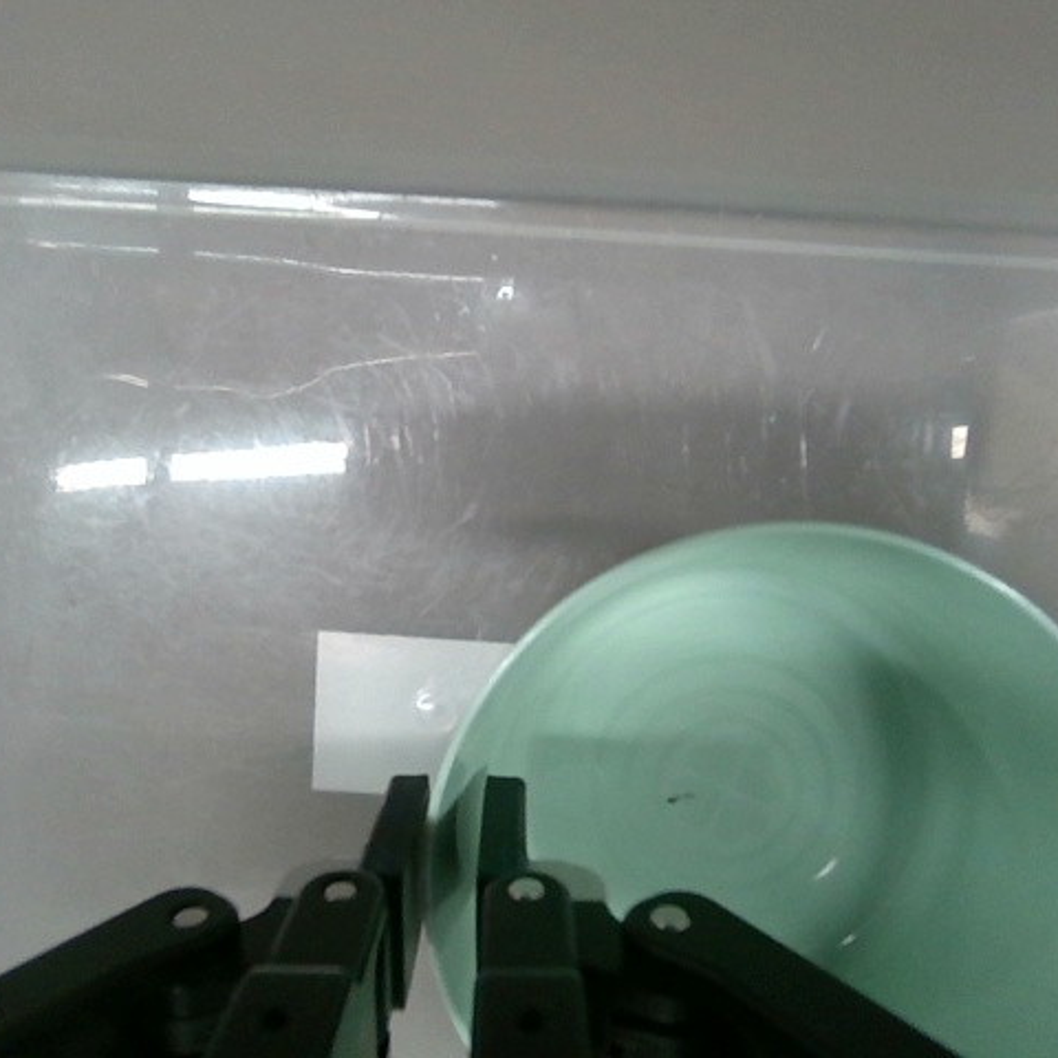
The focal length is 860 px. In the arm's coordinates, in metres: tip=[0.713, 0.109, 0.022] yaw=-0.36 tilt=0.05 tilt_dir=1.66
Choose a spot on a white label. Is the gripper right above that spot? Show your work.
White label: at (373, 710)
Spot straight below the gripper: (453, 861)
Gap right in the picture ~ -0.020 m
Gap up in the picture ~ 0.024 m
Picture right, in the arm's axes = (cos(yaw), sin(yaw)) = (cos(-0.36), sin(-0.36)) = (0.936, -0.352)
Picture up, in the arm's axes = (-sin(yaw), cos(yaw)) = (0.352, 0.936)
Move = gap right * picture right + gap up * picture up = -0.020 * (0.936, -0.352) + 0.024 * (0.352, 0.936) = (-0.010, 0.030) m
Target = tip + move = (0.713, 0.109) + (-0.010, 0.030) = (0.703, 0.139) m
Length of the move = sqrt((-0.010)**2 + 0.030**2) = 0.032 m
Lined up (within 0.02 m)? 0.032 >= 0.02, so no
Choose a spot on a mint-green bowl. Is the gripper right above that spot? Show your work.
Mint-green bowl: at (854, 772)
Spot straight below the gripper: (453, 861)
Gap right in the picture ~ 0.086 m
Gap up in the picture ~ 0.009 m
Picture right, in the arm's axes = (cos(yaw), sin(yaw)) = (cos(-0.36), sin(-0.36)) = (0.936, -0.352)
Picture up, in the arm's axes = (-sin(yaw), cos(yaw)) = (0.352, 0.936)
Move = gap right * picture right + gap up * picture up = 0.086 * (0.936, -0.352) + 0.009 * (0.352, 0.936) = (0.084, -0.022) m
Target = tip + move = (0.713, 0.109) + (0.084, -0.022) = (0.797, 0.087) m
Length of the move = sqrt(0.084**2 + (-0.022)**2) = 0.087 m
Lined up (within 0.02 m)? 0.087 >= 0.02, so no
